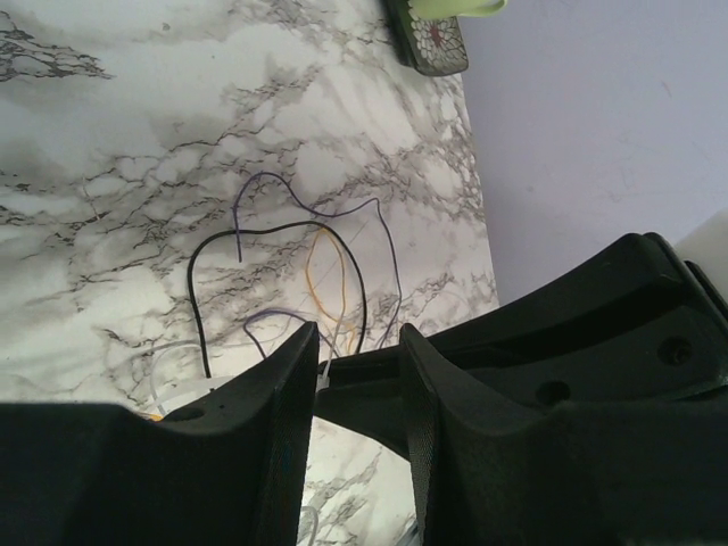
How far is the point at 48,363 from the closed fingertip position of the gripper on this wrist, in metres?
0.145

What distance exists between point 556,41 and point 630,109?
0.155m

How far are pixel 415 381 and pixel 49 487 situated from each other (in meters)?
0.090

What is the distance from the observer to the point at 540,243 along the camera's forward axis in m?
0.740

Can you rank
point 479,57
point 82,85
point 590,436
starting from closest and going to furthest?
point 590,436 < point 82,85 < point 479,57

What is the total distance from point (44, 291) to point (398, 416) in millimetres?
167

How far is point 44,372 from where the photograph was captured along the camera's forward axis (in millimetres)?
196

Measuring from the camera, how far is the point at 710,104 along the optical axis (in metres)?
0.590

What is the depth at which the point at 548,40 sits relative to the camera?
2.247 feet

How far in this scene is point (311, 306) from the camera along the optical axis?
345 mm

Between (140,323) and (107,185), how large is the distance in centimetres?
7.3

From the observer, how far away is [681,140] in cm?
61.3

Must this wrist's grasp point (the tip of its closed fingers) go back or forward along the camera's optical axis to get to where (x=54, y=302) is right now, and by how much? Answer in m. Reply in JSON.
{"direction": "forward", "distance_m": 0.052}

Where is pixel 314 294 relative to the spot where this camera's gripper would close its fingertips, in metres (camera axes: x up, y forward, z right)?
(0.003, 0.200, -0.032)

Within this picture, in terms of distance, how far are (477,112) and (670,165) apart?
11.95 inches

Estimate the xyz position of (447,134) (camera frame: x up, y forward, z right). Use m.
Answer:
(0.192, 0.610, 0.115)

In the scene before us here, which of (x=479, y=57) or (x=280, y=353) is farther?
(x=479, y=57)

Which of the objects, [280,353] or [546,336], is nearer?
[280,353]

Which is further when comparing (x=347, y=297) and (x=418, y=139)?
(x=418, y=139)

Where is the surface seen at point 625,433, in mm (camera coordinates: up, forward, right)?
(-12, 32, 19)

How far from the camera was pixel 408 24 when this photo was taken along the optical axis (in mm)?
522

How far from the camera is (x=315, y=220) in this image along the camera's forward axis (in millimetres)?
361

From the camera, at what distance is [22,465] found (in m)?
0.031

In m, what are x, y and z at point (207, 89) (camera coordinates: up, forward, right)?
(0.120, 0.286, -0.101)

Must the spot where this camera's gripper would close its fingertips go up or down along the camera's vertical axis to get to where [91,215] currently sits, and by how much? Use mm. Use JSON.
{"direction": "up", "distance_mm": 47}

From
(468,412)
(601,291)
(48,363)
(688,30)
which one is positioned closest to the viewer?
(468,412)

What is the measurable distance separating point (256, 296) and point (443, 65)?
0.443 metres
